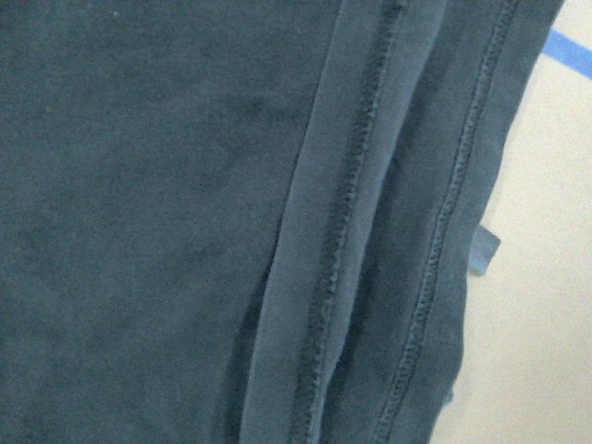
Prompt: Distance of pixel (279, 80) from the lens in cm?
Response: 13.8

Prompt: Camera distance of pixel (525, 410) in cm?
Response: 17.9

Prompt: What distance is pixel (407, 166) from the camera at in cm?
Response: 14.8

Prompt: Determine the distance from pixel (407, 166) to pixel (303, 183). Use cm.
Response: 3.7

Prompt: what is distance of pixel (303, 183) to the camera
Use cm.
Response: 14.1

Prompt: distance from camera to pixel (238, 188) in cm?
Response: 13.9

